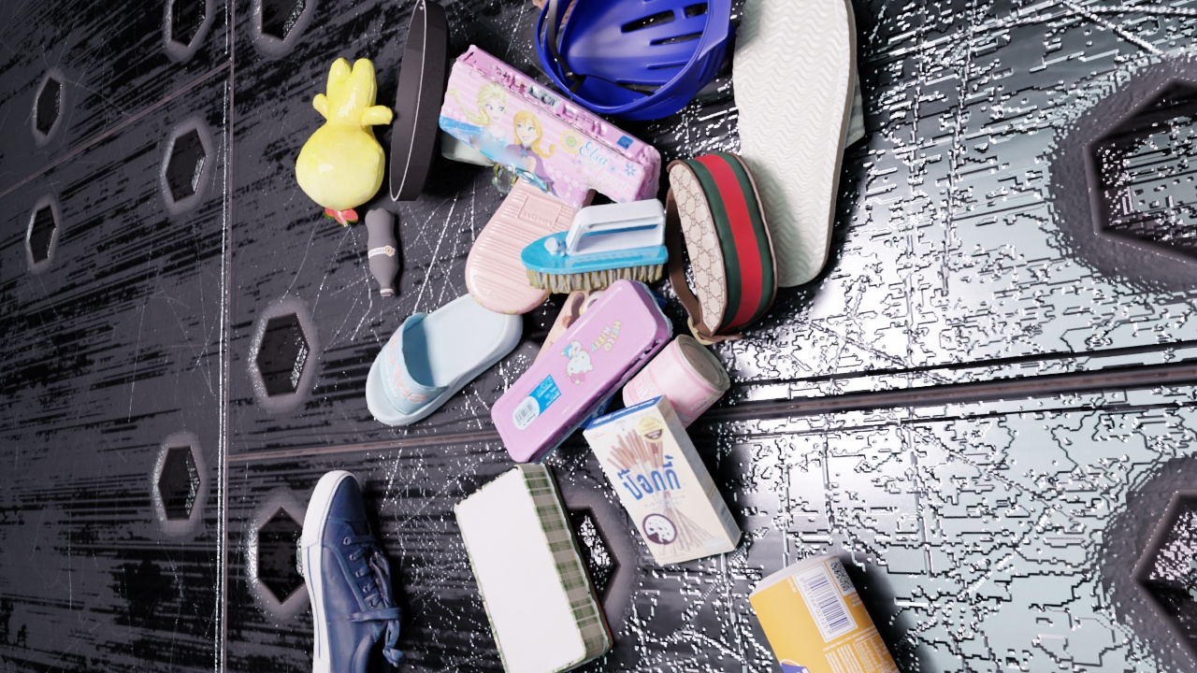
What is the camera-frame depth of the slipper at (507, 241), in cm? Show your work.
Edge pixels: (552, 195), (489, 309)
Actual size across the line of sight ≈ 13.5 cm
Size in pixels = √((552 - 489)² + (309 - 195)²) = 130 px
Focal length ≈ 860 px
Depth = focal length × actual size / size in pixels = 860 × 13.5 / 130 = 89.3 cm
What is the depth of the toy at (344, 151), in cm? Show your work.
Edge pixels: (371, 60), (328, 216)
Actual size across the line of sight ≈ 20.6 cm
Size in pixels = √((371 - 328)² + (216 - 60)²) = 162 px
Depth = focal length × actual size / size in pixels = 860 × 20.6 / 162 = 109.4 cm
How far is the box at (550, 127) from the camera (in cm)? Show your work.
Edge pixels: (448, 79), (653, 197)
Actual size across the line of sight ≈ 23.0 cm
Size in pixels = √((653 - 448)² + (197 - 79)²) = 237 px
Depth = focal length × actual size / size in pixels = 860 × 23.0 / 237 = 83.5 cm
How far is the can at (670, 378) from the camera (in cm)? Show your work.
Edge pixels: (626, 406), (695, 340)
Actual size across the line of sight ≈ 8.7 cm
Size in pixels = √((695 - 626)² + (406 - 340)²) = 95 px
Depth = focal length × actual size / size in pixels = 860 × 8.7 / 95 = 78.8 cm
